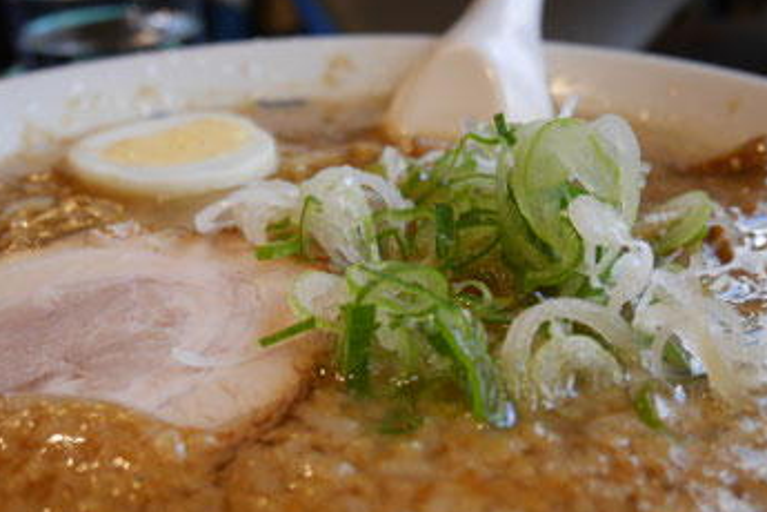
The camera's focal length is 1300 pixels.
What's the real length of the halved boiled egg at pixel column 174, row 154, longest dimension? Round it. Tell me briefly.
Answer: 2 in or so.
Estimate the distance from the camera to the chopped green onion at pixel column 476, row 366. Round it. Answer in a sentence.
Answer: It's roughly 8 in from the lens.
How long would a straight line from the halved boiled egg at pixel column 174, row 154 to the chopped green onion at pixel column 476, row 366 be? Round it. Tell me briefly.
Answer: Straight line: 4 in.
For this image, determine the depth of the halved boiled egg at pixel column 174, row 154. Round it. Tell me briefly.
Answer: Maybe 11 in.
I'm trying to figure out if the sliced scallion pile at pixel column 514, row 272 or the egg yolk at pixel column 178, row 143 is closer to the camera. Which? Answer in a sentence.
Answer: It looks like the sliced scallion pile is nearer.
